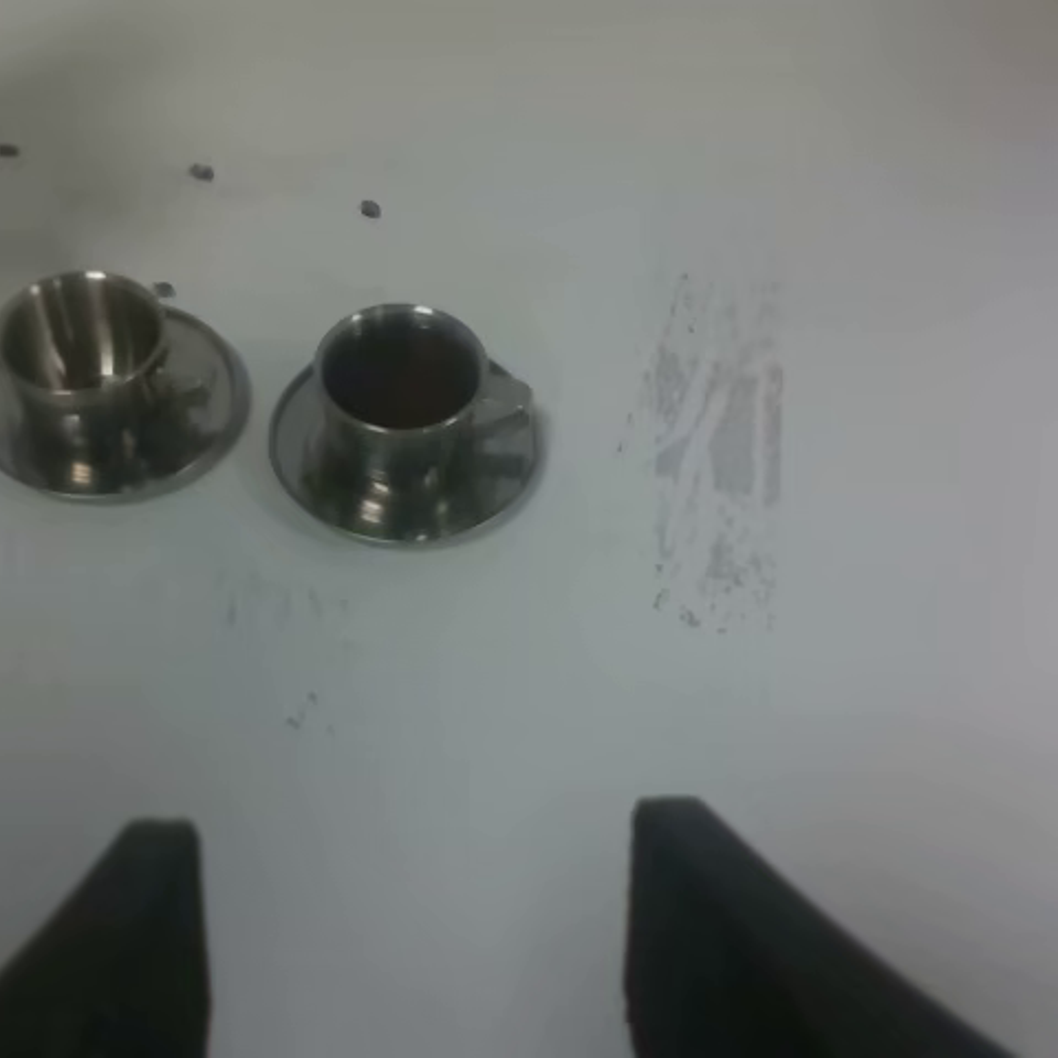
(1) how wide the cup at x=408, y=386 is? Roughly is fine. Reply in plain English.
Solution: 63mm wide.
(2) How far does the camera sit from the cup at x=408, y=386? Roughly is fine. Reply in plain English.
Solution: The camera is 450mm from the cup at x=408, y=386.
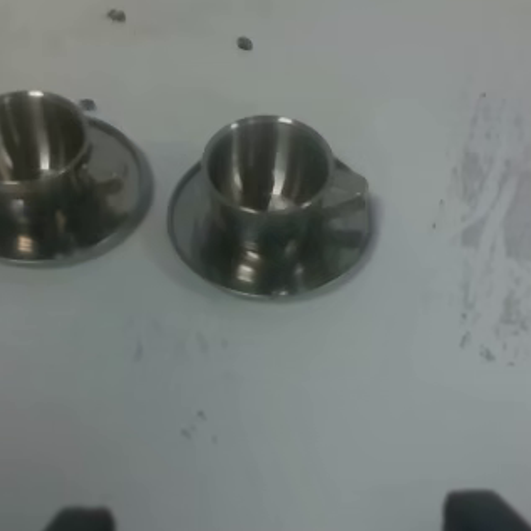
(3) How far does the camera sit from the cup at x=277, y=181? Roughly is fine. Reply in plain English.
Solution: The camera is 454mm from the cup at x=277, y=181.
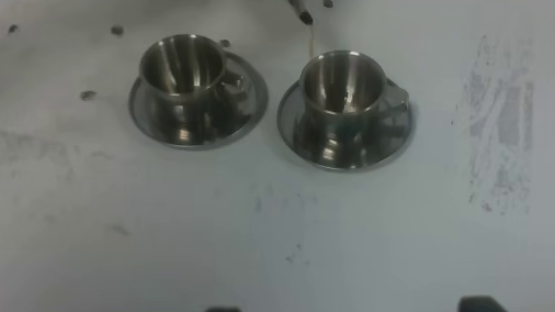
(4) How far does the camera sit from the cup at x=344, y=86? Roughly is fine. Reply in plain English.
Solution: The camera is 454mm from the cup at x=344, y=86.
